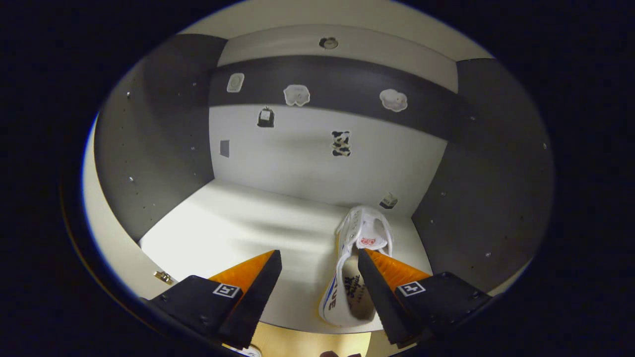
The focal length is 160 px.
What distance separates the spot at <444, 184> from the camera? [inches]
8.6

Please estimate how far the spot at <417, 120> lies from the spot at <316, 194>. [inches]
10.1

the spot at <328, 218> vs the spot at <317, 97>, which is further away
spot at <328, 218>

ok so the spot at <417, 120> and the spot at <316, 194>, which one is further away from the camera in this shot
spot at <316, 194>

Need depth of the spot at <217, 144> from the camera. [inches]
11.8

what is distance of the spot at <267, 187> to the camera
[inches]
13.3

